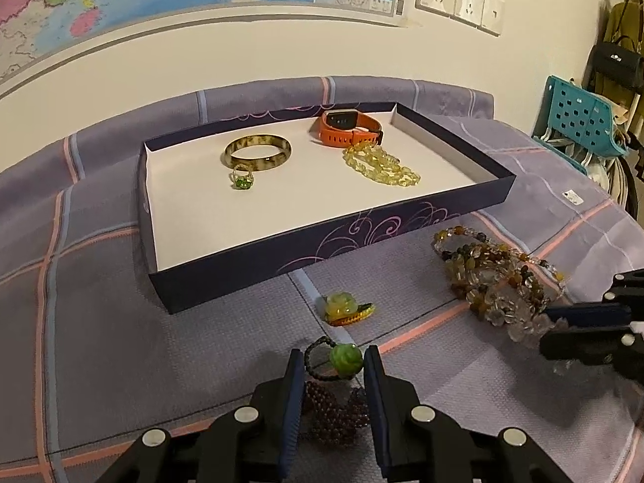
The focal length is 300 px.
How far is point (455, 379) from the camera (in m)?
0.139
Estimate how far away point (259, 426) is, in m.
0.076
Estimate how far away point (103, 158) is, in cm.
25.8
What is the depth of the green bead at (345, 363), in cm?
12.9
